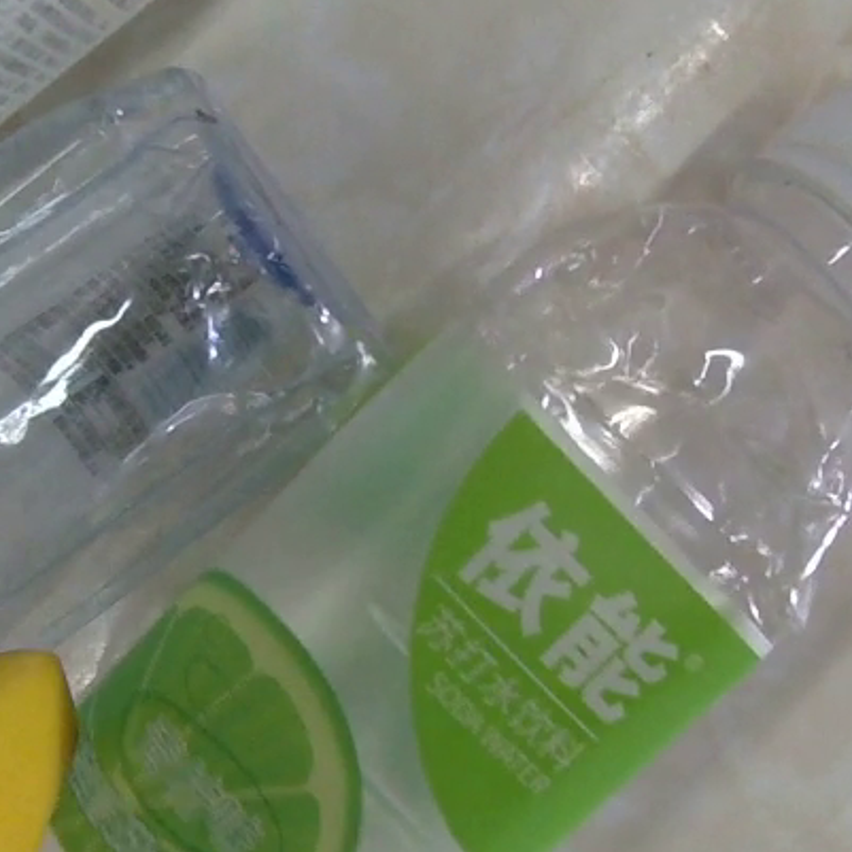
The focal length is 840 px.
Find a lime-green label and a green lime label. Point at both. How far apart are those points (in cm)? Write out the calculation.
Lime-green label: pixel (566, 653), depth ≈ 9.4 cm
Green lime label: pixel (213, 780), depth ≈ 9.3 cm
Offset across the image ≈ 4.2 cm
Depth offset = 9.4 − 9.3 = 0.1 cm
Distance = √(offset across the image² + depth offset²) = √(4.2² + 0.1²) = 4.2 cm
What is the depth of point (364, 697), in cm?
9.3
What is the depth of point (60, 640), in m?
0.15
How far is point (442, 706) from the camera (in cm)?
9.3
